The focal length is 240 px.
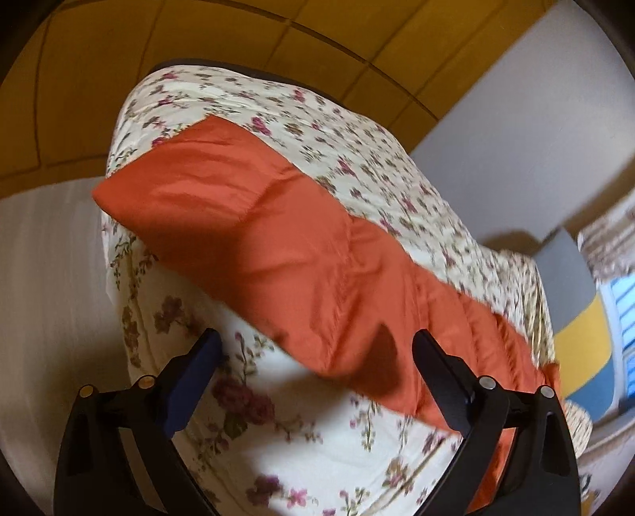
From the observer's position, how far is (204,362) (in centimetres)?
8.8

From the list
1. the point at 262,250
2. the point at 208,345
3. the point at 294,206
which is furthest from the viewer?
the point at 294,206

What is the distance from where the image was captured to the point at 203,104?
0.211 m

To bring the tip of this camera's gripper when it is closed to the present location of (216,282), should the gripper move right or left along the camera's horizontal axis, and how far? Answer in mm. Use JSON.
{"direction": "left", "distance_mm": 47}

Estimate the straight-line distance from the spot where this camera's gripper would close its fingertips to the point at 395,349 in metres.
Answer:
0.050

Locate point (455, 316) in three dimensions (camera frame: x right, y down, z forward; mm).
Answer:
(122, 45, 186)

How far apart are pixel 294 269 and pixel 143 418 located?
0.098 meters

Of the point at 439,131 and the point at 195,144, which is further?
the point at 439,131

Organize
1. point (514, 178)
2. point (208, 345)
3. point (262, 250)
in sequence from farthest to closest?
point (514, 178) → point (262, 250) → point (208, 345)

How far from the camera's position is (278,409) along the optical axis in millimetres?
103

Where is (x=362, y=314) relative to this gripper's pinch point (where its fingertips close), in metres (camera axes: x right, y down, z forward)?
(0.026, -0.006, 0.007)

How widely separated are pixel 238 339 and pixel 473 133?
166.8cm

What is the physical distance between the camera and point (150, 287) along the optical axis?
11.1cm

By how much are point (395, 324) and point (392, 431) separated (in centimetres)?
7.2

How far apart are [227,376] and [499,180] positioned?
1.572 m

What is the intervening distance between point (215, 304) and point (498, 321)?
0.298 meters

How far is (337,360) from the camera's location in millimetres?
116

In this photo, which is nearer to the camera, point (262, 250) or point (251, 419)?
point (251, 419)

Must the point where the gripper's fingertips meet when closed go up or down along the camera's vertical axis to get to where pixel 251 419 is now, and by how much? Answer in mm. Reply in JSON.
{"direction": "down", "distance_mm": 38}

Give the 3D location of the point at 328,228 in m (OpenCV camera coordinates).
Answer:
(0.007, -0.024, 0.162)

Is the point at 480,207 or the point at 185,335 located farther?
the point at 480,207

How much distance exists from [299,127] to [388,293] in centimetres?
26.6

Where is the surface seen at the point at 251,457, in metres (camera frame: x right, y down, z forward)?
(-0.031, 0.090, 0.085)

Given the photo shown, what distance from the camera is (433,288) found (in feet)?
0.660

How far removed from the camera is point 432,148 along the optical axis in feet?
4.514

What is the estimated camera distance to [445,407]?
72mm

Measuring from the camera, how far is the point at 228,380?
0.331 feet
